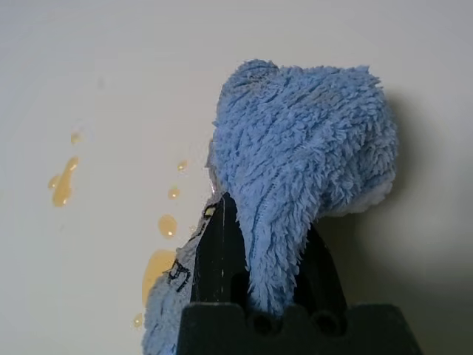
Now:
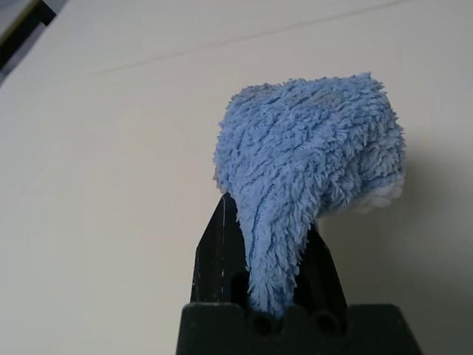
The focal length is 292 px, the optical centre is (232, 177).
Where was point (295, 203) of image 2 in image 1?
moved
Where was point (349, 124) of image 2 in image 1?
moved
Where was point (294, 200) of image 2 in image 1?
moved
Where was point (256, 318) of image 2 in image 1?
on the gripper
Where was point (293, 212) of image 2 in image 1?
moved
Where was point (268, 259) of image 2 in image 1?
moved
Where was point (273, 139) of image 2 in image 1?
moved
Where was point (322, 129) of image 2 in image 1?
moved
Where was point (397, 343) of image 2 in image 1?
on the gripper
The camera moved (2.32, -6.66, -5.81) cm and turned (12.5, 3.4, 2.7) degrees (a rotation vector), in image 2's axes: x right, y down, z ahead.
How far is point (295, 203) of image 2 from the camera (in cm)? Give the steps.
Match in image 1: it moved, so can't triangulate
Depth ~ 7.8 cm
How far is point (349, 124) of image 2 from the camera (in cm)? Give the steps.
Match in image 1: it moved, so can't triangulate
Depth ~ 8.4 cm
